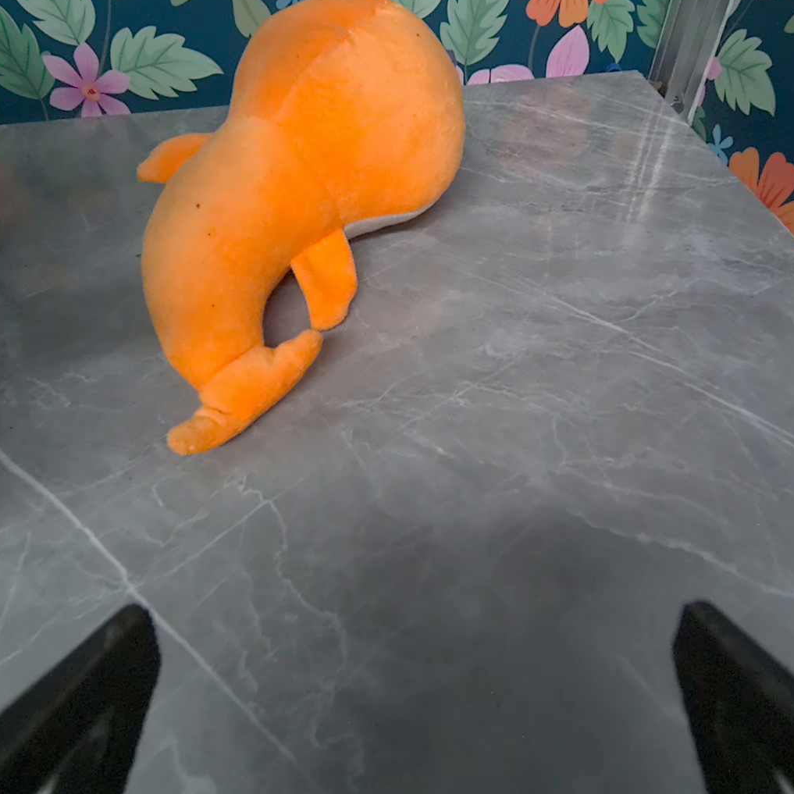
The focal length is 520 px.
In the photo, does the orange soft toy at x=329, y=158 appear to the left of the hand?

yep

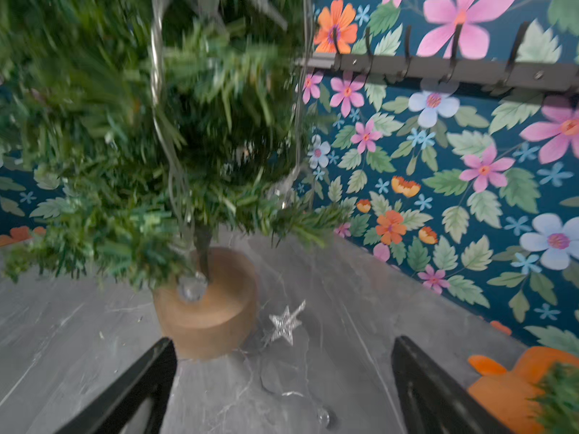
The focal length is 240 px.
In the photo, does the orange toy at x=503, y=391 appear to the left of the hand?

nope

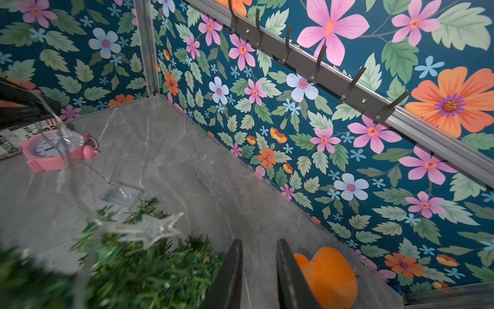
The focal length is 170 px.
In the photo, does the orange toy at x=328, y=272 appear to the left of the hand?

nope

